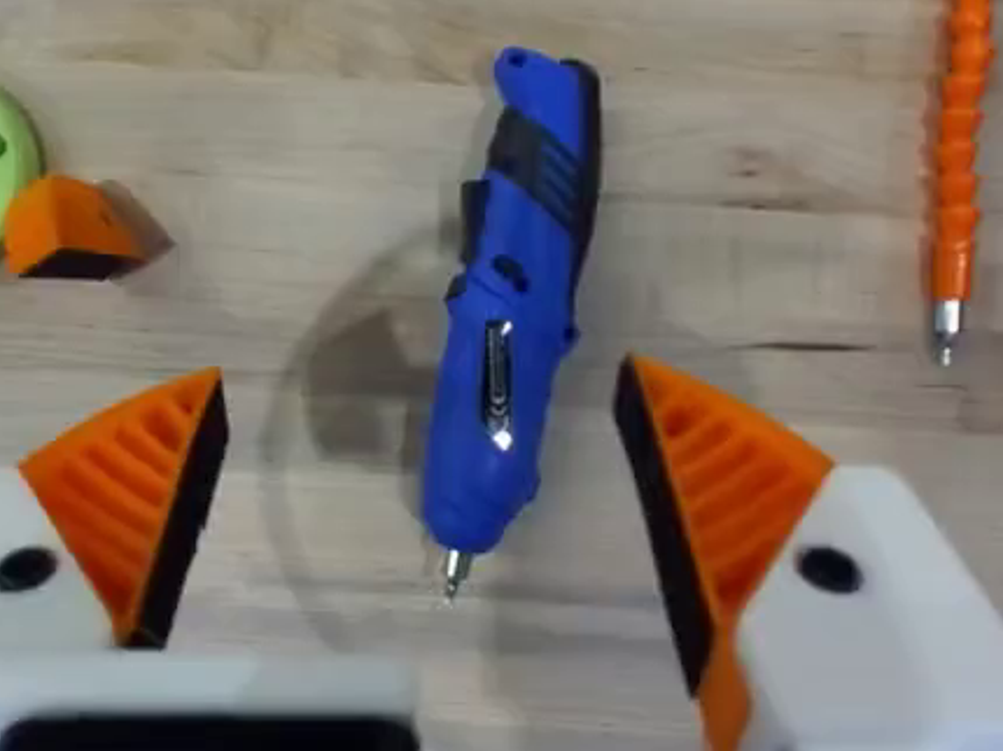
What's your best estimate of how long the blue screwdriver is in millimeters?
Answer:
203
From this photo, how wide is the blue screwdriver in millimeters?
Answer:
53
